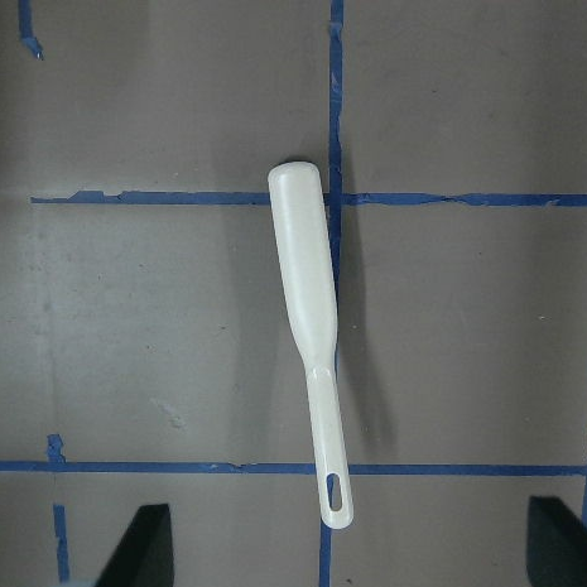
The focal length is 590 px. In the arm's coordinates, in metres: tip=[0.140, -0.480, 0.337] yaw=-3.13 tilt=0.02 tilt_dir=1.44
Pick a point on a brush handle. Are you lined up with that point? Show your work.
Brush handle: at (294, 183)
Spot straight below the gripper: (319, 328)
Offset right in the picture ≈ -0.017 m
Offset up in the picture ≈ 0.110 m
Picture right, in the arm's axes = (cos(yaw), sin(yaw)) = (cos(-3.13), sin(-3.13)) = (-1.000, -0.012)
Picture up, in the arm's axes = (-sin(yaw), cos(yaw)) = (0.012, -1.000)
Move = offset right × picture right + offset up × picture up = -0.017 × (-1.000, -0.012) + 0.110 × (0.012, -1.000) = (0.018, -0.110) m
Goal = tip + move = (0.140, -0.480) + (0.018, -0.110) = (0.158, -0.590) m
Length of the move = √(0.018² + (-0.110)²) = 0.111 m
Lined up (within 0.02 m)? 0.111 ≥ 0.02, so no
